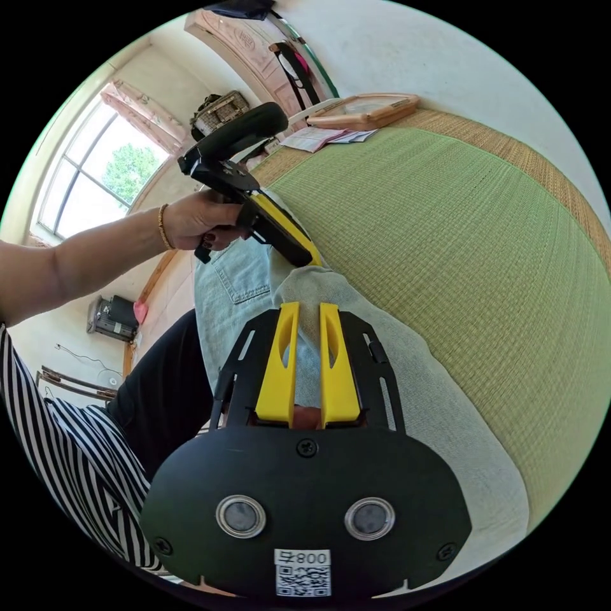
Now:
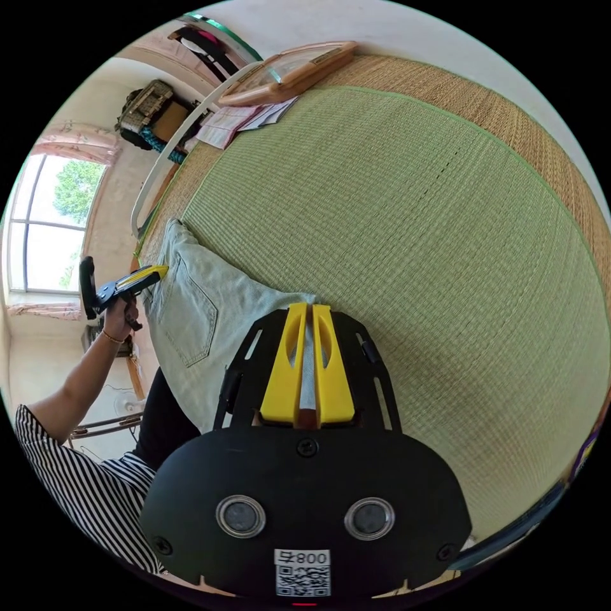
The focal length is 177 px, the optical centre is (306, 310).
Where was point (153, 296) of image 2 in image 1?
hidden
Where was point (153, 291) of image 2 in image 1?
hidden
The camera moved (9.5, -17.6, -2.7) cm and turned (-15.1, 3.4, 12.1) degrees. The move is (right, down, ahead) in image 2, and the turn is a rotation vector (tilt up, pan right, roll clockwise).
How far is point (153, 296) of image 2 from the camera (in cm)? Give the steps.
Match in image 1: hidden, so can't triangulate
Depth by eye ≈ 35.9 cm
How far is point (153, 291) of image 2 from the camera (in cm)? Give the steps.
Match in image 1: hidden, so can't triangulate
Depth by eye ≈ 35.9 cm
